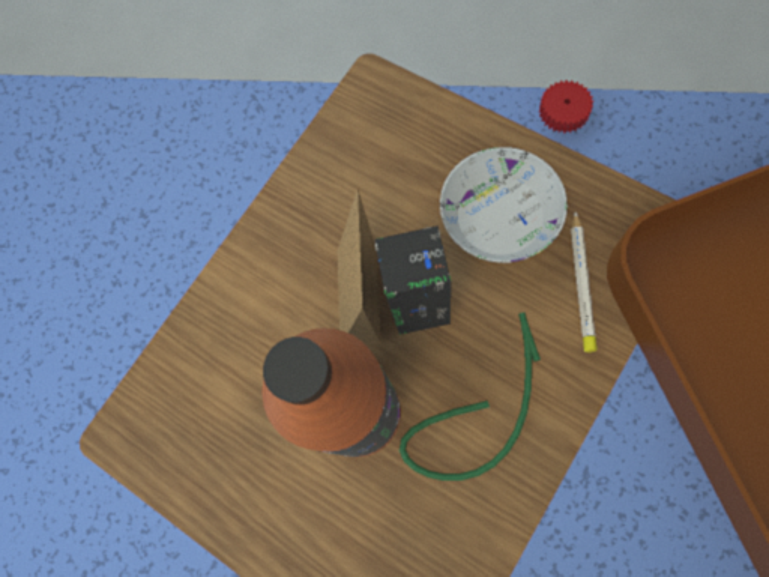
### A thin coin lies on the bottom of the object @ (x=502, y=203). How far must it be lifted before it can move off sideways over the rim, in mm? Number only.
23

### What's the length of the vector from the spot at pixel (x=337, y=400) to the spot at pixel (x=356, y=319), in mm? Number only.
109

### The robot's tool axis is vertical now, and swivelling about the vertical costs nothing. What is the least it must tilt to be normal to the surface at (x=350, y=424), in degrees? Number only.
63

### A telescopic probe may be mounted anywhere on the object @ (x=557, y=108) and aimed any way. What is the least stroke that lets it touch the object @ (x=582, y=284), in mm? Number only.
76

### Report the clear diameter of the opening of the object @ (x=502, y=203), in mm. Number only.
96

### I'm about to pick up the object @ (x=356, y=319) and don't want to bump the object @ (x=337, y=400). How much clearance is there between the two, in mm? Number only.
19

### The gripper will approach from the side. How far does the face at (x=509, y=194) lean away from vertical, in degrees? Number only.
90

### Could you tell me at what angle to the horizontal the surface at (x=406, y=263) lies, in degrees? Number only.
0

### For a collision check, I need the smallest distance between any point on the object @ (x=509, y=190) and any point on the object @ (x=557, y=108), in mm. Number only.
48

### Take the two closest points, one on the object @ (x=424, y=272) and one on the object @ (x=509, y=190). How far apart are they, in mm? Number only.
24

